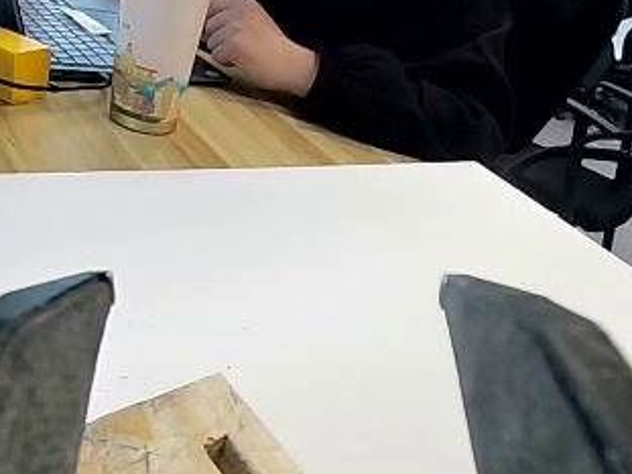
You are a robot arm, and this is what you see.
Q: Give me the range from the camera to point (255, 147).
A: 24.0 inches
Q: Find the depth of point (622, 295).
A: 22.3 inches
Q: For this image, is point (338, 74) less than 10 inches away from the camera?
A: No
Q: Tell me the distance between point (15, 359) and point (618, 269).
A: 24.9 inches
